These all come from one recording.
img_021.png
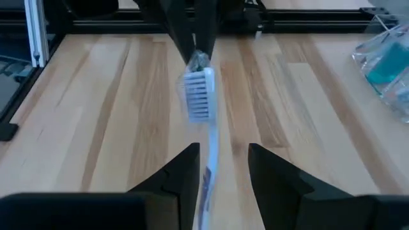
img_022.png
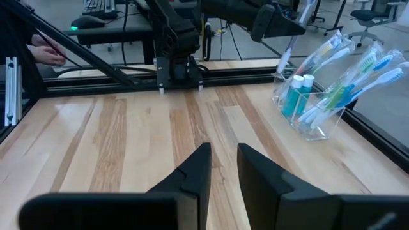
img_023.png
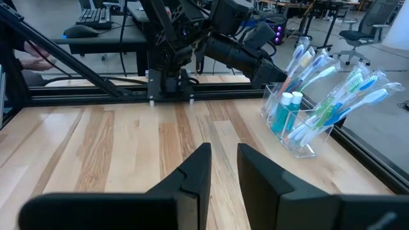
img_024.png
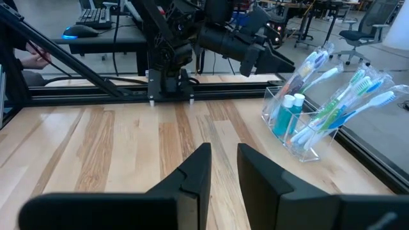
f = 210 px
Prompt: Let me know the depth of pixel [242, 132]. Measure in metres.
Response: 0.484

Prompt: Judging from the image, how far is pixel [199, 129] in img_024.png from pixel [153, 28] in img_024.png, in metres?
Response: 0.267

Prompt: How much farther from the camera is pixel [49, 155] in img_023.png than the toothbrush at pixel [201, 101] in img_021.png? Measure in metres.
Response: 0.276

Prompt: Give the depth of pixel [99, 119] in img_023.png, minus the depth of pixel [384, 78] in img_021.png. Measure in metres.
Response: 0.139

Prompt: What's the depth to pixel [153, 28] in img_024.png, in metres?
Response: 0.498

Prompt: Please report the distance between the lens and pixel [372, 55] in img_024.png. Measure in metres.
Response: 4.252

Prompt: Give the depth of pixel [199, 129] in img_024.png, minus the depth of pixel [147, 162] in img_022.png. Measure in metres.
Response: 0.111

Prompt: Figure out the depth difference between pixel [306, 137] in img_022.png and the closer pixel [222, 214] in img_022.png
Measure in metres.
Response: 0.137

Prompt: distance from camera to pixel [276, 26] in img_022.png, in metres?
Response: 0.381

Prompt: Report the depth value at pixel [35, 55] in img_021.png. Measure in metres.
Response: 0.375

